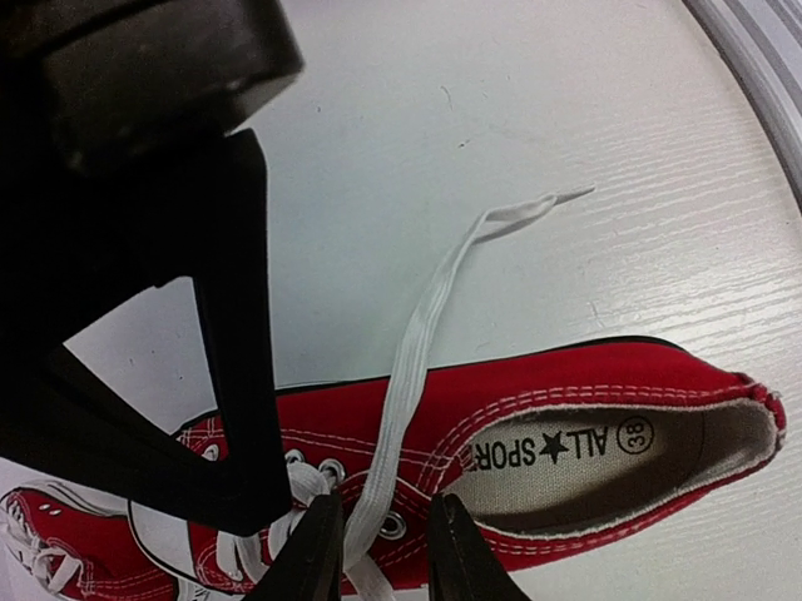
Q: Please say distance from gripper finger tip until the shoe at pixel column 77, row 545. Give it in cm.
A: 18.0
